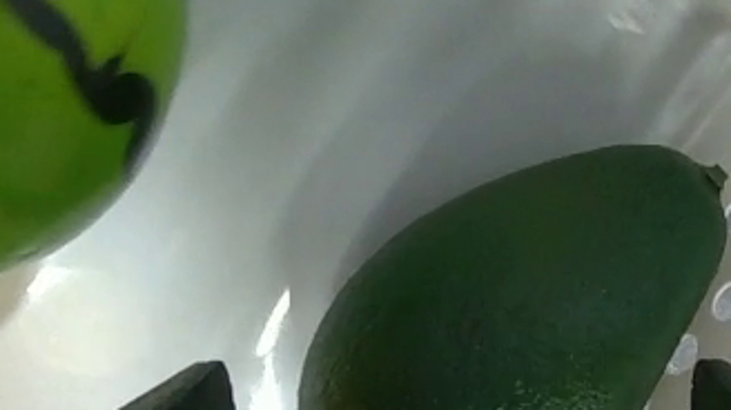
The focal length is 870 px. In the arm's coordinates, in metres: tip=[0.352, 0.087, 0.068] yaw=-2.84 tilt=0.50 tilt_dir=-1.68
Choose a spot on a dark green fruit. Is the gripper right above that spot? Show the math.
Dark green fruit: pixel (489, 357)
Spot straight below the gripper: (456, 373)
Gap right in the image ≈ 0.005 m
Gap up in the image ≈ 0.004 m
Image right, in the arm's axes = (cos(yaw), sin(yaw)) = (cos(-2.84), sin(-2.84)) = (-0.955, -0.297)
Image up, in the arm's axes = (-sin(yaw), cos(yaw)) = (0.297, -0.955)
Move = gap right × image right + gap up × image up = 0.005 × (-0.955, -0.297) + 0.004 × (0.297, -0.955) = (-0.004, -0.005) m
Goal = tip + move = (0.352, 0.087) + (-0.004, -0.005) = (0.348, 0.082) m
Distance to move = √((-0.004)² + (-0.005)²) = 0.006 m
Lined up (within 0.02 m)? 0.006 < 0.02, so yes
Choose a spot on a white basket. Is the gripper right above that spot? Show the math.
White basket: pixel (444, 1)
Spot straight below the gripper: (456, 373)
Gap right in the image ≈ 0.009 m
Gap up in the image ≈ 0.055 m
Image right, in the arm's axes = (cos(yaw), sin(yaw)) = (cos(-2.84), sin(-2.84)) = (-0.955, -0.297)
Image up, in the arm's axes = (-sin(yaw), cos(yaw)) = (0.297, -0.955)
Move = gap right × image right + gap up × image up = 0.009 × (-0.955, -0.297) + 0.055 × (0.297, -0.955) = (0.008, -0.055) m
Goal = tip + move = (0.352, 0.087) + (0.008, -0.055) = (0.360, 0.032) m
Distance to move = √(0.008² + (-0.055)²) = 0.056 m
Lined up (within 0.02 m)? 0.056 ≥ 0.02, so no
